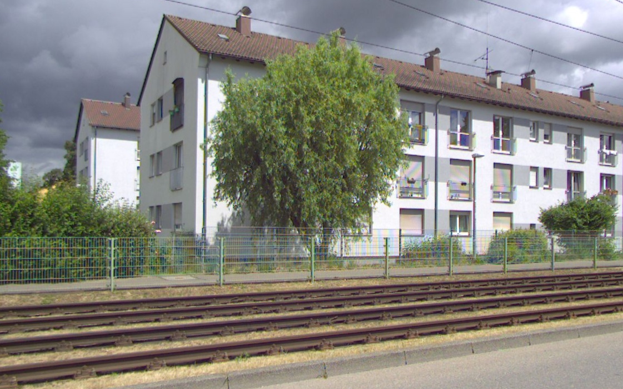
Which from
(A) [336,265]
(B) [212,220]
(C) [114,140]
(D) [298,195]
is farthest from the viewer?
(C) [114,140]

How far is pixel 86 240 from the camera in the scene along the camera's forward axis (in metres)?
13.4

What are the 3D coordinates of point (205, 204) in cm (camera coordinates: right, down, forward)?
(-458, 40, 2346)

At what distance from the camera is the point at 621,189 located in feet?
128

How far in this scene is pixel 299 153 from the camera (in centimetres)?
1913

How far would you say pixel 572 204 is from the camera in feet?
99.6

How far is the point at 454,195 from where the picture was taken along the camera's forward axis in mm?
30836

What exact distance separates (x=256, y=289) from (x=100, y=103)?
48.4m

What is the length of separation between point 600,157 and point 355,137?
24.8 m

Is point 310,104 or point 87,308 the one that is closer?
point 87,308

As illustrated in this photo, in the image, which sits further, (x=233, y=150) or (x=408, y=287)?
(x=233, y=150)

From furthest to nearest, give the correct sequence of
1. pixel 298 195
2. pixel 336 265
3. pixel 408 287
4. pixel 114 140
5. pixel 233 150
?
pixel 114 140, pixel 298 195, pixel 233 150, pixel 336 265, pixel 408 287

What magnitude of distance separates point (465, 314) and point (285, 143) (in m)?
10.6

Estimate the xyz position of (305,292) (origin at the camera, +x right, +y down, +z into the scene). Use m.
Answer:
(-0.14, 2.14, 12.44)

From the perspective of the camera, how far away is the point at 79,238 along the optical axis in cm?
1316

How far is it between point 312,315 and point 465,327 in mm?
2412

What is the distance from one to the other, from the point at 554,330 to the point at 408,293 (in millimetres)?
5165

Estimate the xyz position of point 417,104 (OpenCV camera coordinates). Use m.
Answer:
(5.68, -4.63, 29.91)

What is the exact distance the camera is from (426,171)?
29.7 metres

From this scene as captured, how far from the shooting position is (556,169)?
116 feet

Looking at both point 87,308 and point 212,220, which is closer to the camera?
point 87,308

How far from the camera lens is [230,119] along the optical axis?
62.1 feet

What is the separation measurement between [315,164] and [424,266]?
494 cm
